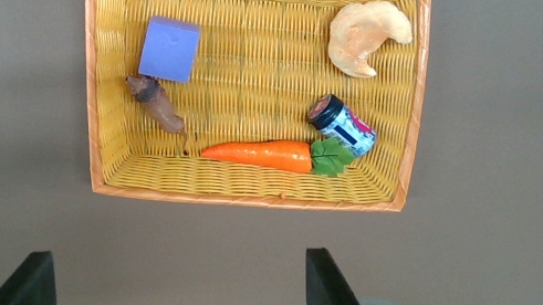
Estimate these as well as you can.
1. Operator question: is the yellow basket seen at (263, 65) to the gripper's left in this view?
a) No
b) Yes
a) No
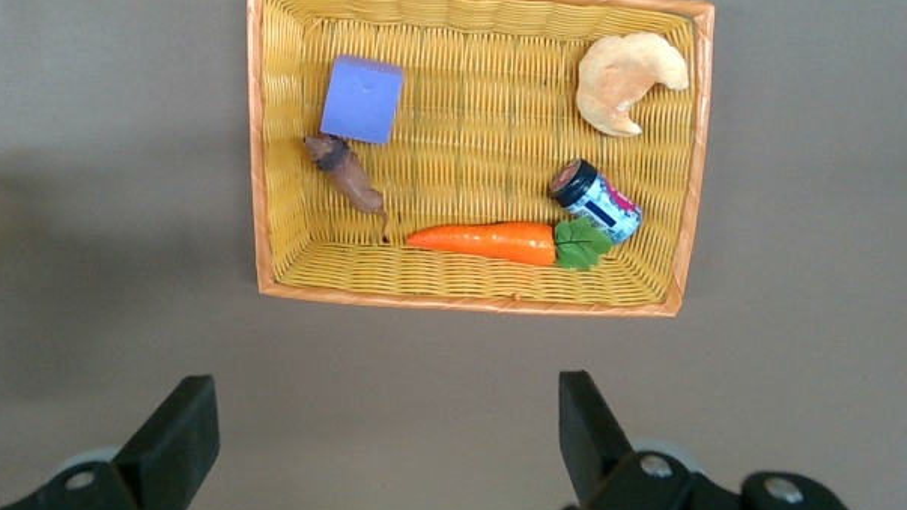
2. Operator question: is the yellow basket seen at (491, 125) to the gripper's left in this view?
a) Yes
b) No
b) No
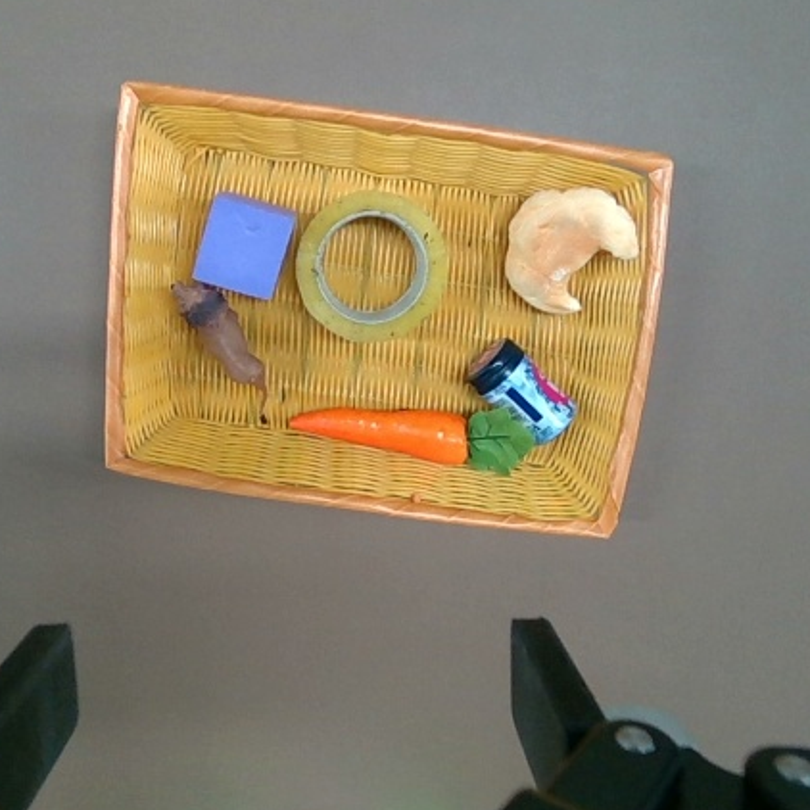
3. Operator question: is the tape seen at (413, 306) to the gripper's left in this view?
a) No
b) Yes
a) No
